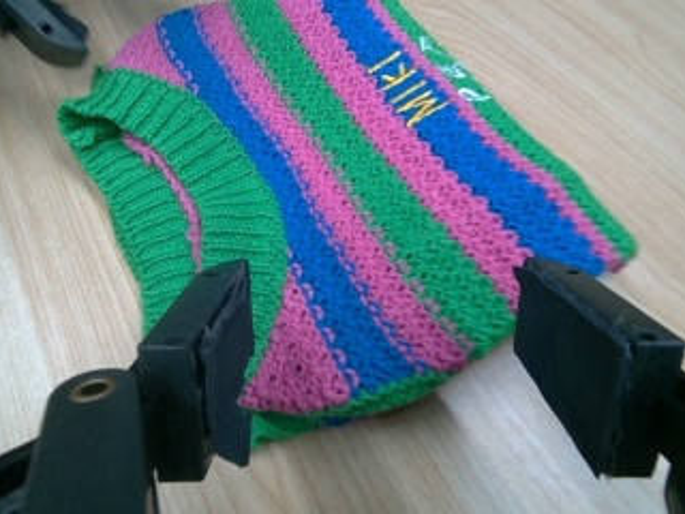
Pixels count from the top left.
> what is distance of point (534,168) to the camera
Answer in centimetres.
14.0
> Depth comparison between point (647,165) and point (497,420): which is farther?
point (647,165)
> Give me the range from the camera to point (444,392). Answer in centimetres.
12.8
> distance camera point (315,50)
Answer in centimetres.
16.8
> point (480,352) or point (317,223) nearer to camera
point (480,352)
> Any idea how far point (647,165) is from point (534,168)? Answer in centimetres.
7.0
